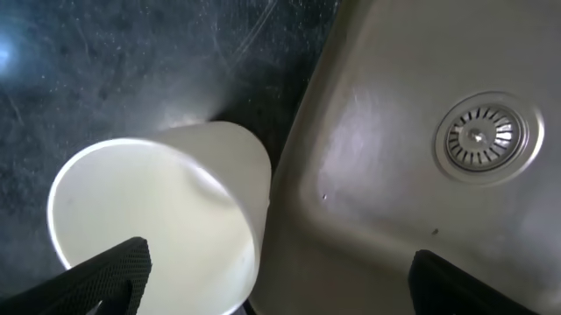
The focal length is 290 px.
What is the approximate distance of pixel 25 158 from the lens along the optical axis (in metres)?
0.198

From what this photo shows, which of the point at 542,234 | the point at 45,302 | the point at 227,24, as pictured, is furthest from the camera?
the point at 542,234

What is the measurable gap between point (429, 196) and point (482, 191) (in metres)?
0.063

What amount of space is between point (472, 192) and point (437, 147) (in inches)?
2.94

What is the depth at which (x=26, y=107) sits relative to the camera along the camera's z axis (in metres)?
0.186

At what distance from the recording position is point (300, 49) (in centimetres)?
15.4

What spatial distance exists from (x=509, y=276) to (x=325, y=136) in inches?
12.10

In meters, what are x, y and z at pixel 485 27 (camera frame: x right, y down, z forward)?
(0.216, -0.140, 0.299)

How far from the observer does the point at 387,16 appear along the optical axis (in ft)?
1.004

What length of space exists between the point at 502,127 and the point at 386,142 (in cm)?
13.2

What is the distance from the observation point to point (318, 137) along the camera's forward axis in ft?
1.166

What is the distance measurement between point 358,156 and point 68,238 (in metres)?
0.318

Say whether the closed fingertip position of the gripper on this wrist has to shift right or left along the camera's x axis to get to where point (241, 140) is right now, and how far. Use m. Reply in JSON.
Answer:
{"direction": "left", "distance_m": 0.019}

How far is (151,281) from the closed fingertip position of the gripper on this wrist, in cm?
5.6

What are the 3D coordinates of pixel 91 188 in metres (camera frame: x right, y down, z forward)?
(-0.065, 0.010, 0.099)

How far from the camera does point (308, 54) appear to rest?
0.155m

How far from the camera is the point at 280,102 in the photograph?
0.539ft

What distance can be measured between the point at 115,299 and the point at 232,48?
5.11 inches

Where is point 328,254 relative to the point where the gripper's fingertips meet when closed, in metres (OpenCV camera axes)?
(0.062, 0.089, 0.264)

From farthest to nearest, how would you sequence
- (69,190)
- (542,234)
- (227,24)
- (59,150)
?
1. (542,234)
2. (59,150)
3. (227,24)
4. (69,190)

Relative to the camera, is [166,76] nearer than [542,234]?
Yes

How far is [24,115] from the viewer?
18.8 cm

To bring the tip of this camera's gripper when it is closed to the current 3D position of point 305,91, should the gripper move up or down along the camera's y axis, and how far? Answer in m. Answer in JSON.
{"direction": "up", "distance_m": 0.069}

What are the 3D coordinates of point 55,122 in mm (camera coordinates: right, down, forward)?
(-146, -25, 186)

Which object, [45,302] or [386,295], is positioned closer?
[45,302]

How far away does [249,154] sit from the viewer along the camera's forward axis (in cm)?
13.6

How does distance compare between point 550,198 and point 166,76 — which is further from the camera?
point 550,198
